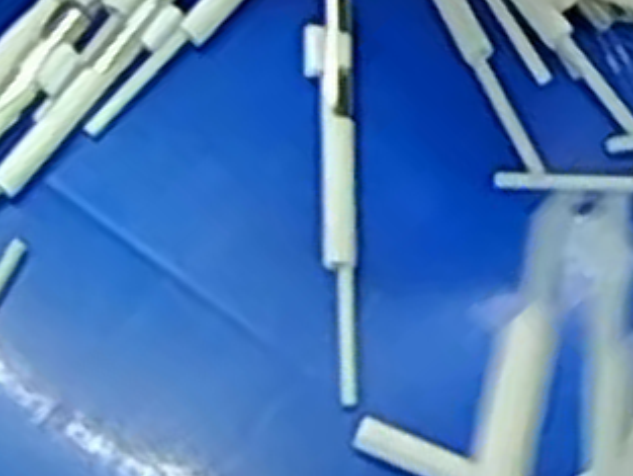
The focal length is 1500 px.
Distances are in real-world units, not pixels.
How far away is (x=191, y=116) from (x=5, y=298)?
0.139 ft

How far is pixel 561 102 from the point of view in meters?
0.248

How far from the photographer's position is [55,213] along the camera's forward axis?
24.4cm

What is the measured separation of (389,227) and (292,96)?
29mm

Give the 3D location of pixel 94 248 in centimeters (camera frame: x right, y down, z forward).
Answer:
(-3.5, 0.2, 24.1)

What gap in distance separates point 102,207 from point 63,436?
0.124 feet

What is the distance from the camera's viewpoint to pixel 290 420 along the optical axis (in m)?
0.231

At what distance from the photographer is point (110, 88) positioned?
25.0 cm

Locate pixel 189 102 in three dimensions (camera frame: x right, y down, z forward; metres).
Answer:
(-0.021, -0.023, 0.251)

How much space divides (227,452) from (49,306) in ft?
0.120

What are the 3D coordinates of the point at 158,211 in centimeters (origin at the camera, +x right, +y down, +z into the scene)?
(-2.5, -0.4, 24.4)

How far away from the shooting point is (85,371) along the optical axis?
0.769 ft

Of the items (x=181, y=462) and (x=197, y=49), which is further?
(x=197, y=49)

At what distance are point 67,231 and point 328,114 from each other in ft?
0.150

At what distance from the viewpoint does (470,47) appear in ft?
0.820

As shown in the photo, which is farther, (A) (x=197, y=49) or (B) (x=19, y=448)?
(A) (x=197, y=49)

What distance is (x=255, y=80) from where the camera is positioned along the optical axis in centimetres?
25.1

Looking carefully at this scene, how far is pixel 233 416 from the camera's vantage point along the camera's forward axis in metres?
0.232

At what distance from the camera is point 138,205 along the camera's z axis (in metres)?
0.245

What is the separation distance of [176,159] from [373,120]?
3.3 cm
